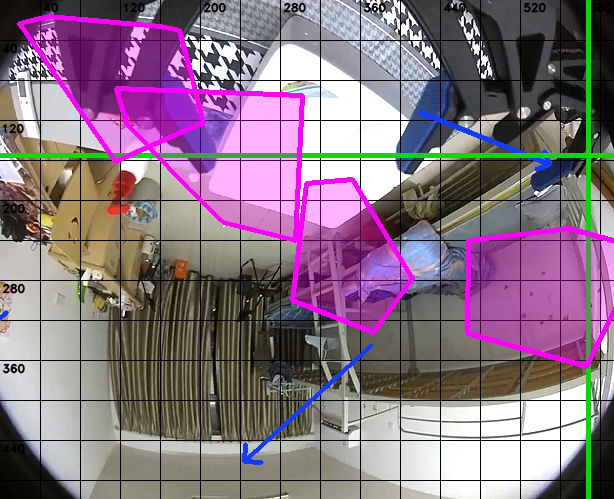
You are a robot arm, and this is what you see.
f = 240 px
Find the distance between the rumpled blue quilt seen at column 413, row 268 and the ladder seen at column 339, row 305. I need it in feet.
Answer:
2.2
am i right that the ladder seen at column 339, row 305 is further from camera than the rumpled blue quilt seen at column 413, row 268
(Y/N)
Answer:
Y.
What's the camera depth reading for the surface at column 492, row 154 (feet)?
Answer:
3.7
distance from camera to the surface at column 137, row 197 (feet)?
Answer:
4.4
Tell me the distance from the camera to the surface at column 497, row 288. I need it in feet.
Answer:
5.0
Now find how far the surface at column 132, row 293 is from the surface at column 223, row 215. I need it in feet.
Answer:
4.9
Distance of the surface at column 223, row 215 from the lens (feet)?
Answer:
6.4
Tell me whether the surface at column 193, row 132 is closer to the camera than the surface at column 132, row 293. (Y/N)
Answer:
Y.
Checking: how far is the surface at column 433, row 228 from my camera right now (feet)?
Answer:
4.1
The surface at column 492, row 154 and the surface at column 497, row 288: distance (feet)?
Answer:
3.8
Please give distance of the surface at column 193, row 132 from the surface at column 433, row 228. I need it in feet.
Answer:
4.6
